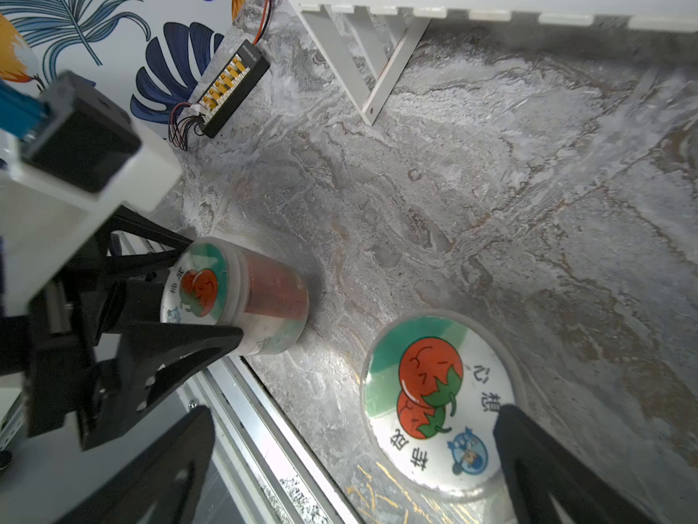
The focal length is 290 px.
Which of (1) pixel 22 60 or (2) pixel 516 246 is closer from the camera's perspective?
(2) pixel 516 246

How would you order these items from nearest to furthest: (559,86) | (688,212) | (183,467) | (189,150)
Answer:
(183,467) < (688,212) < (559,86) < (189,150)

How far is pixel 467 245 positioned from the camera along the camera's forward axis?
242 mm

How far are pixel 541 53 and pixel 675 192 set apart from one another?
5.95 inches

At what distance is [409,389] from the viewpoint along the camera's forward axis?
0.508 ft

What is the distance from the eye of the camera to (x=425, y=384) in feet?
0.499

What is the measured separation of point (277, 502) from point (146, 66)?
2.077ft

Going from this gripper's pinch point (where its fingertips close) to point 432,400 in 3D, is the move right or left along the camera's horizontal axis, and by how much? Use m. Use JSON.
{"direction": "right", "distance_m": 0.039}

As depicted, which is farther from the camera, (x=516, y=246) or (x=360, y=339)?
(x=360, y=339)

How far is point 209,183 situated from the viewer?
0.428m

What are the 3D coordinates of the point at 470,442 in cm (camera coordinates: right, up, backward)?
(5.8, -7.9, -13.7)

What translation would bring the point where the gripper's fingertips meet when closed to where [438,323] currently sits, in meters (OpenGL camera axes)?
(0.044, 0.018, -0.060)

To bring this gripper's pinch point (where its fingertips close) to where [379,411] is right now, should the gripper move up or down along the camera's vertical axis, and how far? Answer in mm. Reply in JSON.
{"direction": "down", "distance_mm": 26}

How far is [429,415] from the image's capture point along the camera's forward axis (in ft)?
0.484

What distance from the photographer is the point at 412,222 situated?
27.0cm

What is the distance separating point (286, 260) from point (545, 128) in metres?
0.269

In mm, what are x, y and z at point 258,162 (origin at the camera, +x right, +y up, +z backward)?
(-118, 123, -389)

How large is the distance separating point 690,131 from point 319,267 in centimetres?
30.0

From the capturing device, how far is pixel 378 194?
293 millimetres

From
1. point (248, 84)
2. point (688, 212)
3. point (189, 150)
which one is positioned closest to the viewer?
point (688, 212)

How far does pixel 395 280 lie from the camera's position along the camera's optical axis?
0.867 ft

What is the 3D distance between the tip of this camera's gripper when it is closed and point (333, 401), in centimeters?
18.2

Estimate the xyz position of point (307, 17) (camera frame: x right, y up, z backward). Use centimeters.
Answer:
(-3.4, 18.8, -23.9)

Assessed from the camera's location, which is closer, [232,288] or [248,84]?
[232,288]

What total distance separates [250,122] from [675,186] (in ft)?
1.471

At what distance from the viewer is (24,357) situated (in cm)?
15.6

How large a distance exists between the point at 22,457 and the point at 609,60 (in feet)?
2.911
